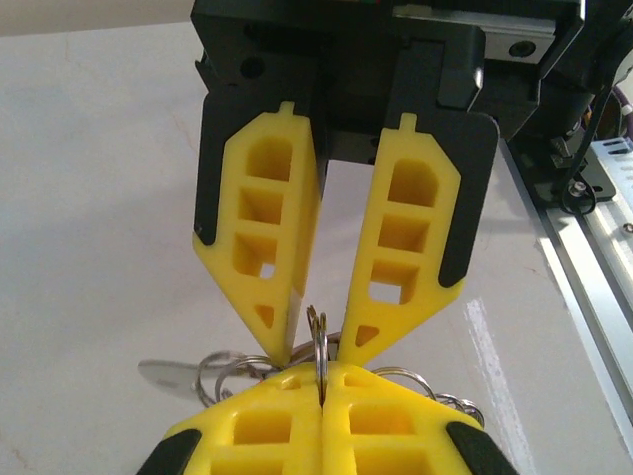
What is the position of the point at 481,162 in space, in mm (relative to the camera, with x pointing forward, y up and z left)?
(91, 17, -38)

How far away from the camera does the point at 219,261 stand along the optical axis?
0.325 ft

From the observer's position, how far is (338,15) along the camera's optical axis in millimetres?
95

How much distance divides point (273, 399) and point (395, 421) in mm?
23

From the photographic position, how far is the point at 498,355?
11.03 inches

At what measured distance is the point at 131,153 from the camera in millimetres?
402

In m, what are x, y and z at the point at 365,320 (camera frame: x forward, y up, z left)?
(0.095, -0.020, -0.012)

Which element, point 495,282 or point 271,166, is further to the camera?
point 495,282

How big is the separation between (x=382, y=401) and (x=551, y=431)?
24.9cm

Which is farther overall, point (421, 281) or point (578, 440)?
point (578, 440)

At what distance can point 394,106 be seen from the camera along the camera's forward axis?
0.303 ft

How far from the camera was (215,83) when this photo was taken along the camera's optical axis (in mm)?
121

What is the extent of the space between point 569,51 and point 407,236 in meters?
0.283

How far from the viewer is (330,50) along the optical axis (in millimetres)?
100

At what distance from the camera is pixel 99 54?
1.620 ft

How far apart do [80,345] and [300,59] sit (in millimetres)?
294

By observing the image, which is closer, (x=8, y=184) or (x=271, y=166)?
(x=271, y=166)

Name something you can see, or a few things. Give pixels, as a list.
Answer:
- keyring (318, 328)
